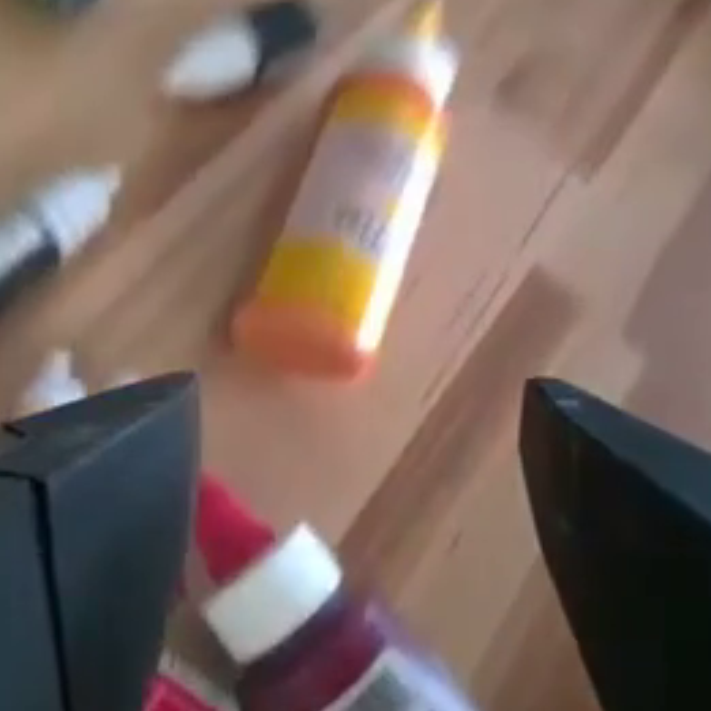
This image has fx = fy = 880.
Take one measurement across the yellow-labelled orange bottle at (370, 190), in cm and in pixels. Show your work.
Physical size: about 3.0 cm
Edges: (308, 163), (420, 213)
Size in the image = sqrt((420 - 308)^2 + (213 - 163)^2) = 123 px
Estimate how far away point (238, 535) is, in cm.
17.9
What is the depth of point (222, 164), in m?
0.238
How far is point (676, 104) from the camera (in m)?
0.311
